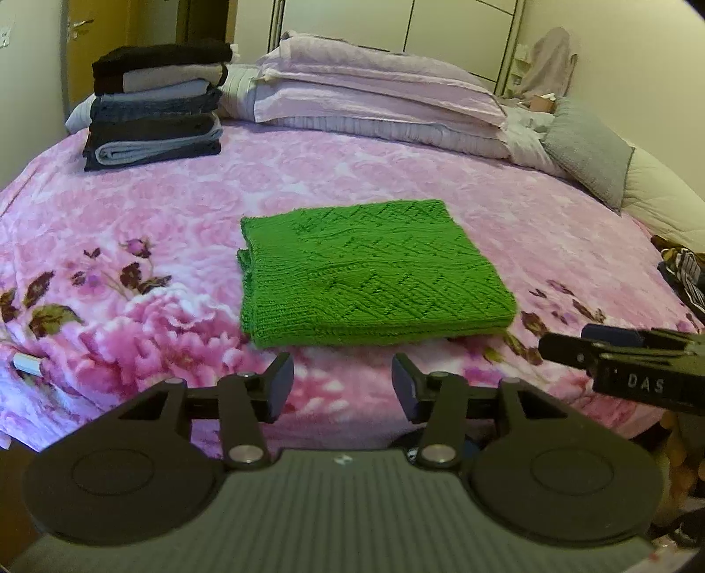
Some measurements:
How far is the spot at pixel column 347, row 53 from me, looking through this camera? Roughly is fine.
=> That's 72 cm.
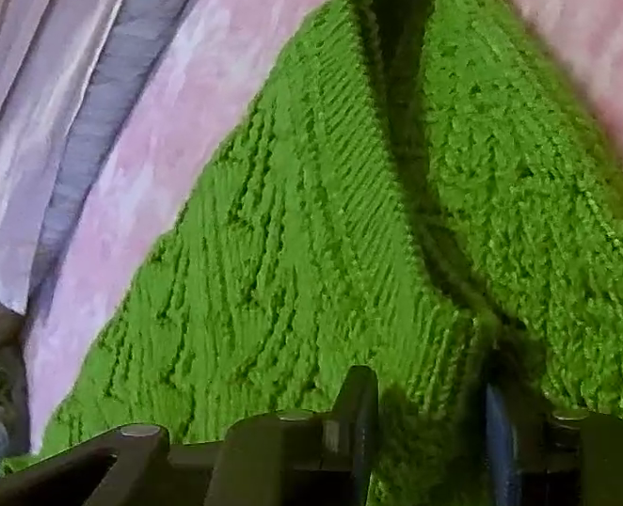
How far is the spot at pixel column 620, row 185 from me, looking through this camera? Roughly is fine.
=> That's 13 cm.
